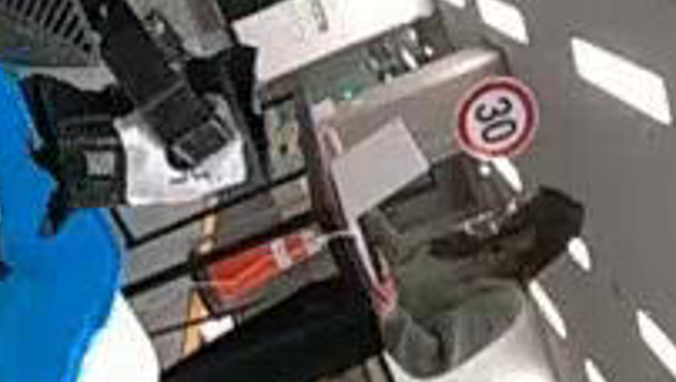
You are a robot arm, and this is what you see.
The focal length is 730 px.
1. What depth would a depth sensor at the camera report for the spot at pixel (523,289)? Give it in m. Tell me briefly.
Approximately 2.03 m.
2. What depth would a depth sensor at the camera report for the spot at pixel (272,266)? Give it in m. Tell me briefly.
Approximately 3.68 m.
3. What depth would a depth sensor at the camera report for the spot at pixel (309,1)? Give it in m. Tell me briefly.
Approximately 7.09 m.
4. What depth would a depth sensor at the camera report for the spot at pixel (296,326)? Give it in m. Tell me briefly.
Approximately 1.97 m.
